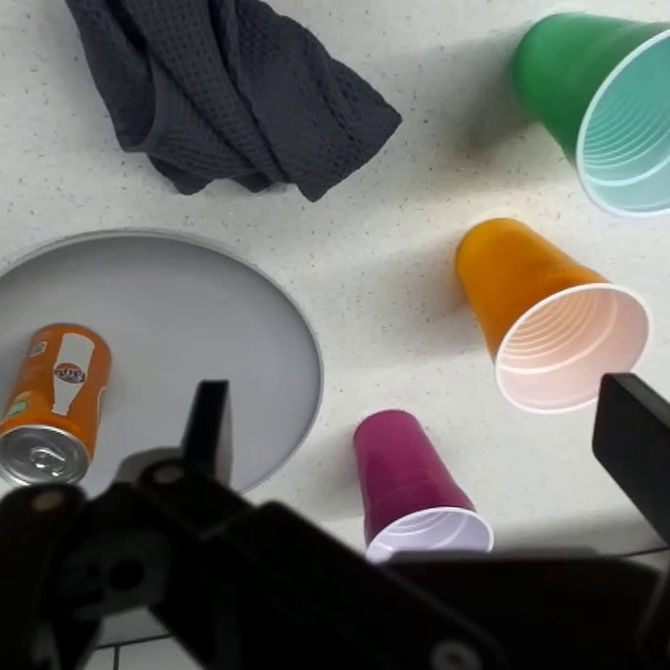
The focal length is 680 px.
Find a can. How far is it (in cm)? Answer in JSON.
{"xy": [46, 434], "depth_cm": 38.5}
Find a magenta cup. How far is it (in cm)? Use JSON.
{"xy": [418, 510], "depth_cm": 45.3}
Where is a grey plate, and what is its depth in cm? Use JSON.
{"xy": [194, 319], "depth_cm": 47.7}
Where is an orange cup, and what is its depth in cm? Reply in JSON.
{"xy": [563, 322], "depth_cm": 42.9}
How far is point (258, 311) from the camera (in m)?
0.478
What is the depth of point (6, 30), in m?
0.359
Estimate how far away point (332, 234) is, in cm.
45.5
